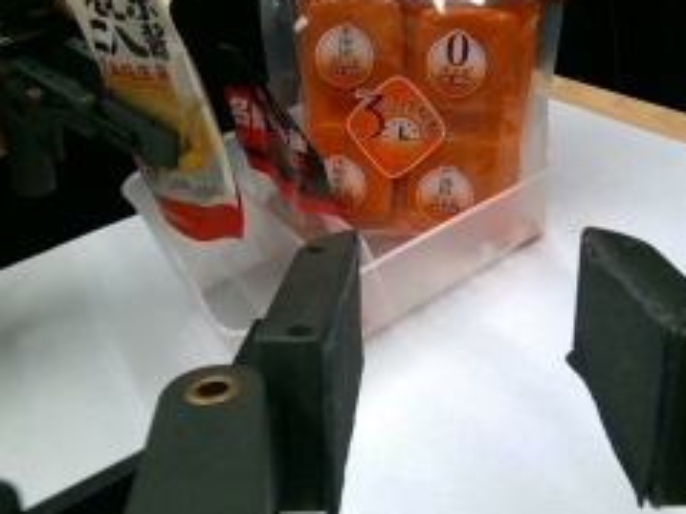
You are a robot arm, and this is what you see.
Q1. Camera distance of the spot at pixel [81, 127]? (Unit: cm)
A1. 31.9 centimetres

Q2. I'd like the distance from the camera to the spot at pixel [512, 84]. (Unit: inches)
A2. 14.0 inches

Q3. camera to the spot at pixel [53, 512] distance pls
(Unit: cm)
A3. 6.6 centimetres

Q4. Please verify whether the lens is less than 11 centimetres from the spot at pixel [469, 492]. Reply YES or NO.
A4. NO

